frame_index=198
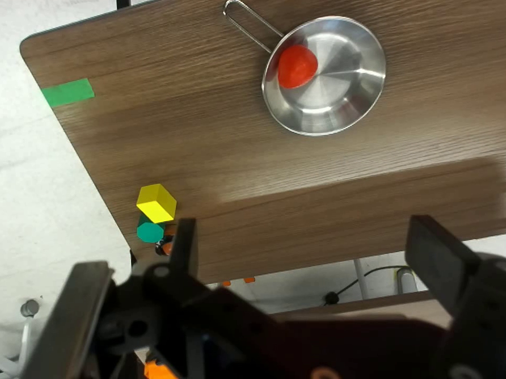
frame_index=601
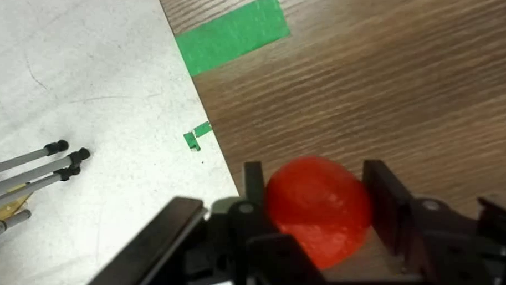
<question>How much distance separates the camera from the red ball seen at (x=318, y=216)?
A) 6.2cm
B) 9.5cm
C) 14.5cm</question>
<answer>C</answer>
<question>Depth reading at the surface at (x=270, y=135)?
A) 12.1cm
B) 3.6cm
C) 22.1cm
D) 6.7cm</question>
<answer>C</answer>
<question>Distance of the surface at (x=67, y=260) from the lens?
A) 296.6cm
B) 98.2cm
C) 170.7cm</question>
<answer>B</answer>
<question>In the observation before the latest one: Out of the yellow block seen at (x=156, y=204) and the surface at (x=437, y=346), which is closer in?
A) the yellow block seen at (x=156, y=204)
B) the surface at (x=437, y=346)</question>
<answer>B</answer>
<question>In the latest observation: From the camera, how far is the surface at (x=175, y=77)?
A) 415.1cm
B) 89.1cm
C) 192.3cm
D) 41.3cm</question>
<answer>B</answer>
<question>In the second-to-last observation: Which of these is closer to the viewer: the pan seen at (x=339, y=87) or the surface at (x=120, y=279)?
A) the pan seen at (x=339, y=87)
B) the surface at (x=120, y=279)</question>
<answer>A</answer>
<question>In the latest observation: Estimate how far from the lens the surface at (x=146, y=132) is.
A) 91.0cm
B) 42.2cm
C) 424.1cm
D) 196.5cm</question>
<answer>A</answer>
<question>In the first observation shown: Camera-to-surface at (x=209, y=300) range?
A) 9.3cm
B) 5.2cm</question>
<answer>A</answer>
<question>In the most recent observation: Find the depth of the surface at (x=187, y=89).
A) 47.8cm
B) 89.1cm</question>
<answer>B</answer>
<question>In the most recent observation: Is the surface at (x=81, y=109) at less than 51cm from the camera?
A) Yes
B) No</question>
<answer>B</answer>
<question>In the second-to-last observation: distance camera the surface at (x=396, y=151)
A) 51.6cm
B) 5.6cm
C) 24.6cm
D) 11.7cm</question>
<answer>A</answer>
